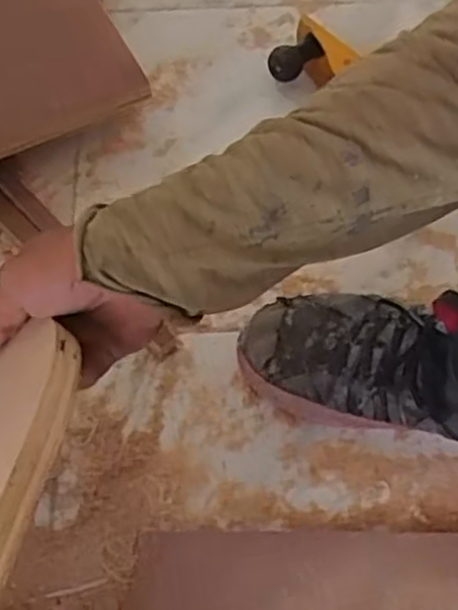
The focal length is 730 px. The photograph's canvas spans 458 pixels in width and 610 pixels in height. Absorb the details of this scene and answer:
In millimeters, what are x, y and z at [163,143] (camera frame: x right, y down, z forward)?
(-65, -158, 716)

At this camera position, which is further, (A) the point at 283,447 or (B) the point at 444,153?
(A) the point at 283,447

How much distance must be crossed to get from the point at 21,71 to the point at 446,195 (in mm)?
470

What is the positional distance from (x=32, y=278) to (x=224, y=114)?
39.3 cm

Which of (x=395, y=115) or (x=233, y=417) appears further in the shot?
(x=233, y=417)

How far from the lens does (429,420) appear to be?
531 mm

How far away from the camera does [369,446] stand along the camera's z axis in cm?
58.9

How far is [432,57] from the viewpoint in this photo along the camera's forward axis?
0.367 m

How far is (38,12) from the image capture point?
0.744m

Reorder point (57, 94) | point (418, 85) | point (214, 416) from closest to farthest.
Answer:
1. point (418, 85)
2. point (214, 416)
3. point (57, 94)

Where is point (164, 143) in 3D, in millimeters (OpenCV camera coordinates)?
(-64, -158, 715)

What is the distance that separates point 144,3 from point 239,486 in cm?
53.9

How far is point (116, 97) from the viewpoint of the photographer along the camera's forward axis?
2.249 feet

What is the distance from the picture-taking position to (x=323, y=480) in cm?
57.4

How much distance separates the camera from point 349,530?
1.816ft

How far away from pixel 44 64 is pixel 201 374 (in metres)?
0.337

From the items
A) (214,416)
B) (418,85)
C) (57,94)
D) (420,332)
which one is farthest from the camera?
(57,94)

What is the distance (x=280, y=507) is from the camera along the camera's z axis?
1.850ft

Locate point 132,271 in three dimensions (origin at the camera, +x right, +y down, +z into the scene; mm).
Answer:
(-51, -18, 382)

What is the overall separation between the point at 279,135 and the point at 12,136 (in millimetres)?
359

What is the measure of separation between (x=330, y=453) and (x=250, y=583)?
0.122 metres

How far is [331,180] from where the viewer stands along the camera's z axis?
0.380 m

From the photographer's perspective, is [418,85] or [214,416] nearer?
[418,85]
